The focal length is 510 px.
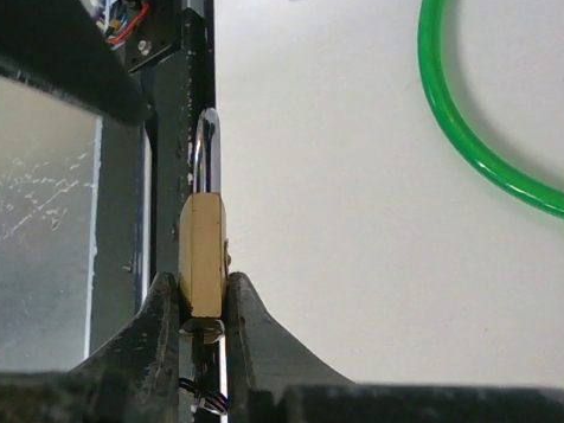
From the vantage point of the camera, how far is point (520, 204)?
0.912 feet

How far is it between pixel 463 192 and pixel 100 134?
0.354m

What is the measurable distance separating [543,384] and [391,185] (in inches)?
5.09

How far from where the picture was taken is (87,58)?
0.154 metres

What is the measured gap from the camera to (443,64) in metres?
0.322

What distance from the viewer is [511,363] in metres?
0.260

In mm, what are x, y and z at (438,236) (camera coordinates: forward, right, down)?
(296, 85, 14)

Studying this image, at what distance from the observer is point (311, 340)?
320mm

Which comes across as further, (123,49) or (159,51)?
(123,49)

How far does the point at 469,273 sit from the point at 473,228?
2.4cm

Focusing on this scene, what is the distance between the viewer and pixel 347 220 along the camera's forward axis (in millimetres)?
328

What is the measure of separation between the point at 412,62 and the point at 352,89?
0.133 ft

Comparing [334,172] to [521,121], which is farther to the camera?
[334,172]

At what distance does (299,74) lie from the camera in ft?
1.254

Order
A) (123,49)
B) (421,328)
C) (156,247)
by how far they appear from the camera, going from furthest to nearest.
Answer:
(123,49)
(156,247)
(421,328)

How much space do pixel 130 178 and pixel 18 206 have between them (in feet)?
0.660

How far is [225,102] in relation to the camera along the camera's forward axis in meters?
0.418

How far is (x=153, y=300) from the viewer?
0.116 meters

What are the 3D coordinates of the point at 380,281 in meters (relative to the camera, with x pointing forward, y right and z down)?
(0.306, 0.056, 0.041)

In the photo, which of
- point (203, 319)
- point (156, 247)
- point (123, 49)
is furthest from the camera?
point (123, 49)

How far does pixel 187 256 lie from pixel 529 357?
204 millimetres

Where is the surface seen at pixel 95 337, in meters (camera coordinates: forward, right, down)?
(0.421, -0.162, 0.109)
